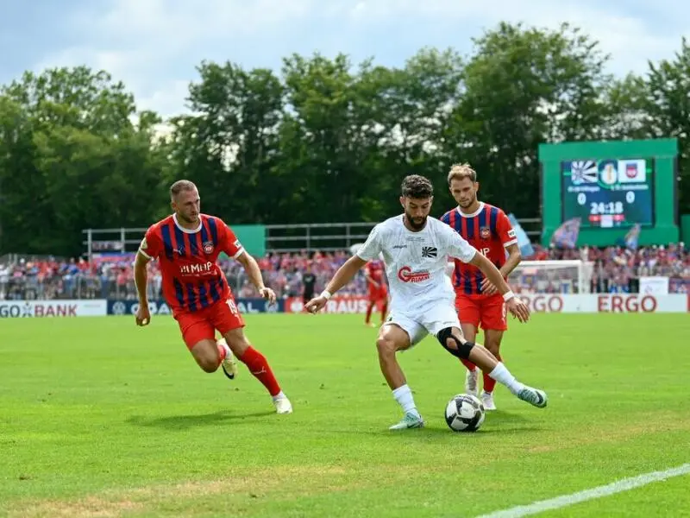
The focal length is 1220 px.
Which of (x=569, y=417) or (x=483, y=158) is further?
(x=483, y=158)

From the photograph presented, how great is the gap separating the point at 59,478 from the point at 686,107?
72.2 m

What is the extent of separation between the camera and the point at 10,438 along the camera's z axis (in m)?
10.0

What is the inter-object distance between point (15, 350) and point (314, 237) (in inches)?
1558

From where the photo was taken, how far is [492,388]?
1238cm

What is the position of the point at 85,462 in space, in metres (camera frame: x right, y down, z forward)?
(-1.80, 1.41, 8.46)

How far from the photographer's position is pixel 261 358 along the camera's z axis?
12.4 meters

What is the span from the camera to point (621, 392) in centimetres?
1397

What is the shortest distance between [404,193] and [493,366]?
1.68 meters

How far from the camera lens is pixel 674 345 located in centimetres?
2377

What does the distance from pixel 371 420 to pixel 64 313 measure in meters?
45.5

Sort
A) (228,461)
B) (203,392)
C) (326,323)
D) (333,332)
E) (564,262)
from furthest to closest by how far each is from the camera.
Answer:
(564,262)
(326,323)
(333,332)
(203,392)
(228,461)

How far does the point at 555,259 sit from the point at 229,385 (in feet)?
126

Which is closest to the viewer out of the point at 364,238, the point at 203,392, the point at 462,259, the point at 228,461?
the point at 228,461

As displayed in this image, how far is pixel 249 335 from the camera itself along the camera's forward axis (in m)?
31.4

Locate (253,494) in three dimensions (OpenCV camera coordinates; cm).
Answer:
(-52, 134, 695)

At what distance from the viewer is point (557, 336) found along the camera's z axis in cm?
2878

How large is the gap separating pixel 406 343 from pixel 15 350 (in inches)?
639

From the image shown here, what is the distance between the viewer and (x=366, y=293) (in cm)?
5400

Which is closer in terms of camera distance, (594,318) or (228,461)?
(228,461)

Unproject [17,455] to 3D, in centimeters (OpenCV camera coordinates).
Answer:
(-239, 143, 888)

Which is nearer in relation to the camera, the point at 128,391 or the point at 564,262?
the point at 128,391

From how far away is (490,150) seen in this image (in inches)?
3063
